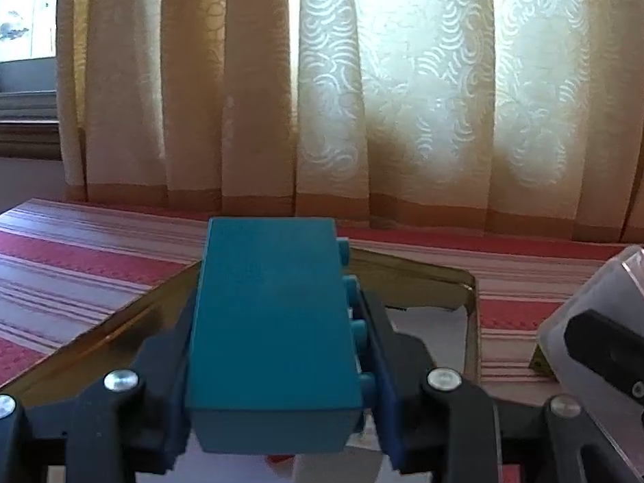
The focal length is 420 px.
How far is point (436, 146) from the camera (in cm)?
48.3
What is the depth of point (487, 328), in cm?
30.9
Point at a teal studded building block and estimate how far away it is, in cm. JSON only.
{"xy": [273, 370], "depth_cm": 8.5}
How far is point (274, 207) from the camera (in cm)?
52.7
